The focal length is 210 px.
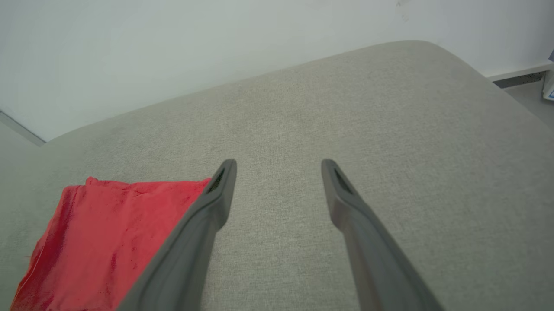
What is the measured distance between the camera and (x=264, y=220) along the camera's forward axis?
0.767ft

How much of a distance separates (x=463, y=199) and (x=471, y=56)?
688mm

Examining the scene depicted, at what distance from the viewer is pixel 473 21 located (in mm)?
554

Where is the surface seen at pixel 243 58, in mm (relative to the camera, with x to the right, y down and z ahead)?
(-95, -284, 628)

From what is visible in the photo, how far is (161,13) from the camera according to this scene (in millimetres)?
541

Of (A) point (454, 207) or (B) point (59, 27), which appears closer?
(A) point (454, 207)

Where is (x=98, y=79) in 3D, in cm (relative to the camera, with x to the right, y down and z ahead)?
(-57.8, -24.3, 67.1)

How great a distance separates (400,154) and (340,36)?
47.7 centimetres

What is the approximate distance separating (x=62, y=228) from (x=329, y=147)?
1.158ft

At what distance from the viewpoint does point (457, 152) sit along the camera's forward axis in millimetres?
230

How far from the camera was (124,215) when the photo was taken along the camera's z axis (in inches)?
10.19

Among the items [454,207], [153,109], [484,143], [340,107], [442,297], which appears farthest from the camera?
[153,109]

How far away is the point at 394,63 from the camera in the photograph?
0.372 metres

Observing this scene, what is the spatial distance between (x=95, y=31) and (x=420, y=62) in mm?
804

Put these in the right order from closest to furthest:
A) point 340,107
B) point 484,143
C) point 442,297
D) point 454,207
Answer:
1. point 442,297
2. point 454,207
3. point 484,143
4. point 340,107

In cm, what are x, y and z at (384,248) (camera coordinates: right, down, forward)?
(3.3, 2.9, 6.3)

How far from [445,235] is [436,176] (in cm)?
6.1

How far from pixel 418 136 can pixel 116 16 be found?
74.6cm

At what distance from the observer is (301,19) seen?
0.556 metres

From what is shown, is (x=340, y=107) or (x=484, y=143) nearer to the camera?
(x=484, y=143)

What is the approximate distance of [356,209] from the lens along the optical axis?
0.250ft

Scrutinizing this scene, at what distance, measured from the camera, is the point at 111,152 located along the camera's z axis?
406mm
